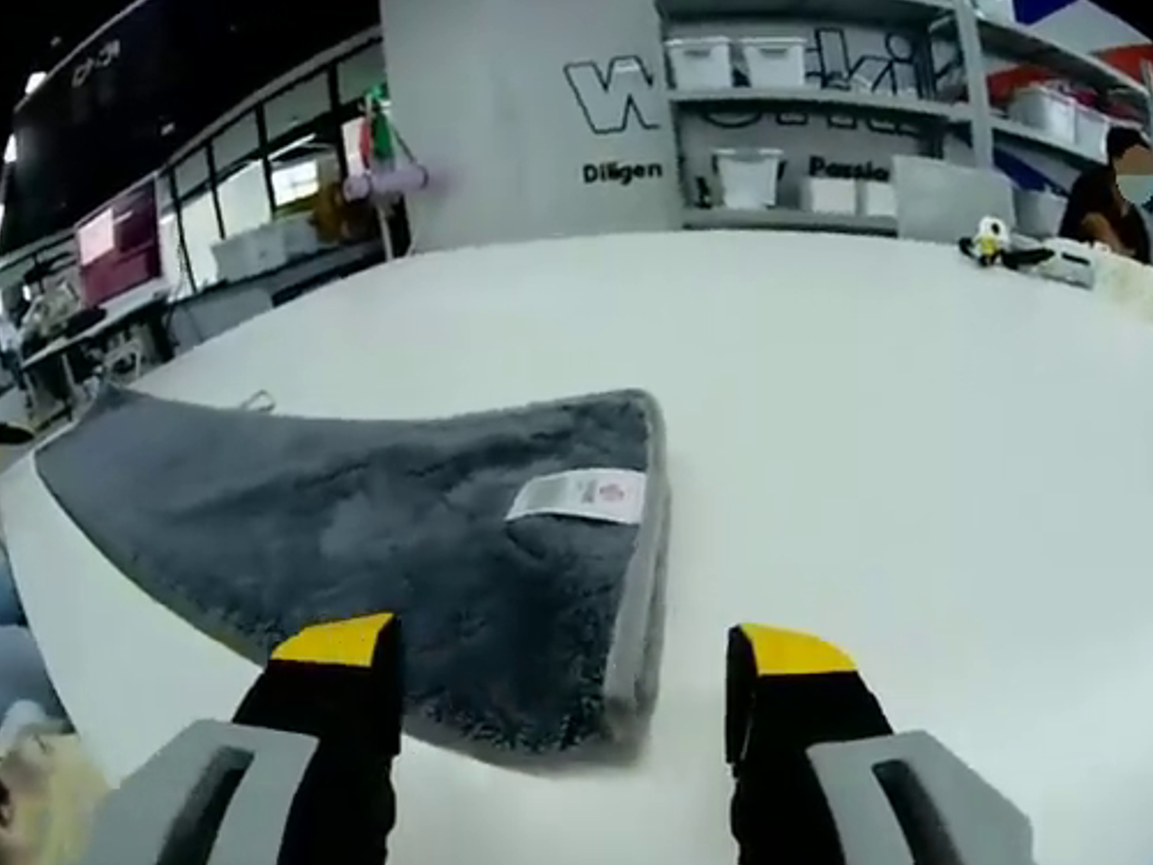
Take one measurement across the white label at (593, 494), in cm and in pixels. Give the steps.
Actual size ≈ 5.2 cm
Edges: (518, 492), (645, 497)
Size in pixels = √((645 - 518)² + (497 - 492)²) = 127 px
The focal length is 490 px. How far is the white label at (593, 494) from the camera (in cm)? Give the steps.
Distance = focal length · actual size / size in pixels = 490 · 5.2 / 127 = 20.1 cm
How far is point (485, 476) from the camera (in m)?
0.220
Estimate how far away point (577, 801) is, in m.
0.100
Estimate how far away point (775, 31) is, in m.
1.824
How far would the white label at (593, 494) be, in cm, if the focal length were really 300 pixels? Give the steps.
Distance = focal length · actual size / size in pixels = 300 · 5.2 / 127 = 12.3 cm
